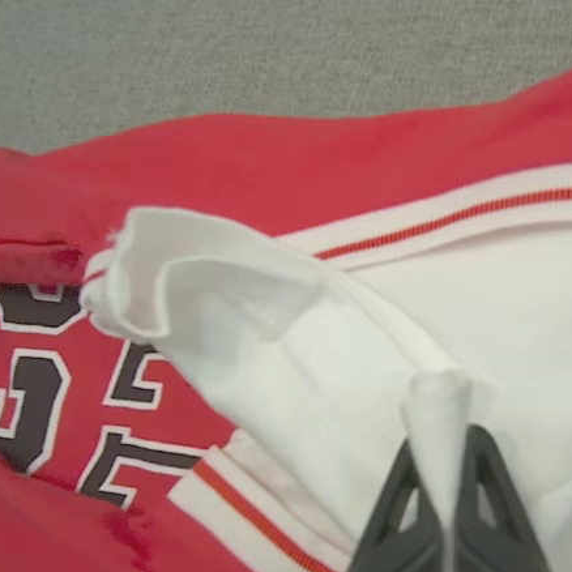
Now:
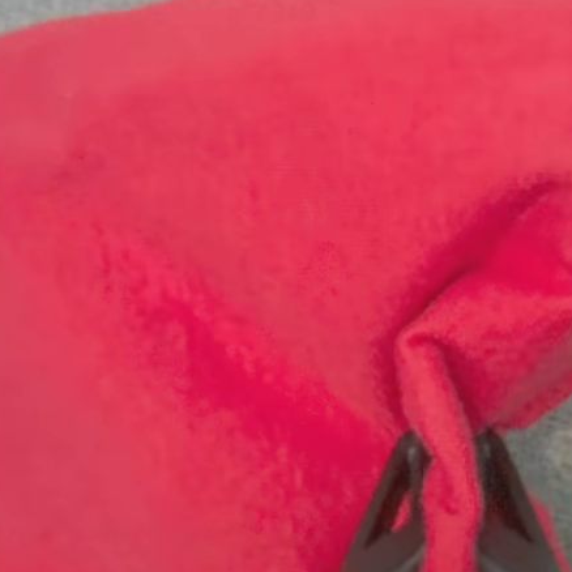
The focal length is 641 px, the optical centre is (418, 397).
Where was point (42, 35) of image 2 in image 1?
[181, 130]
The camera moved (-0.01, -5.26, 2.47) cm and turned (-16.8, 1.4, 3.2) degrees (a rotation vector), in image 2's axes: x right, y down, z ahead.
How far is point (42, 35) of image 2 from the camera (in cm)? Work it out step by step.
In image 1: (181, 130)
Lens distortion: too large to triangulate
Depth ≈ 14.4 cm
